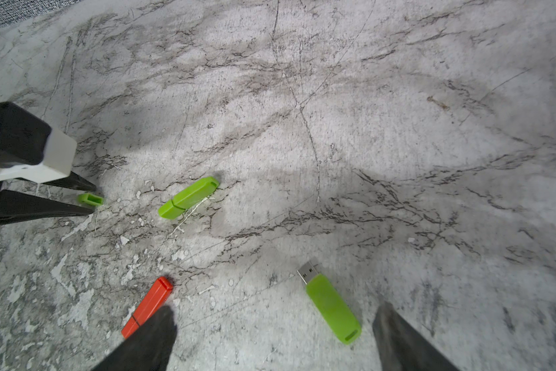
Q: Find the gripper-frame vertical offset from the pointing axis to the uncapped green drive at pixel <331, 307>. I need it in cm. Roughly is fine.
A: 5 down
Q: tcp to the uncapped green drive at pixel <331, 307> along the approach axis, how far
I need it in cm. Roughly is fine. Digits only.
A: 5
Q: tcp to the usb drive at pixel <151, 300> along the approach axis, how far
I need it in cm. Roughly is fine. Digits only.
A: 8
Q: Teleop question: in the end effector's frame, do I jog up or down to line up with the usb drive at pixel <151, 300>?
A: down
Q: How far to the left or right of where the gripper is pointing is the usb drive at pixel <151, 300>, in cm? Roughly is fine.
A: 12 to the left
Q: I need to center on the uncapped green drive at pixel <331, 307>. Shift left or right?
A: right
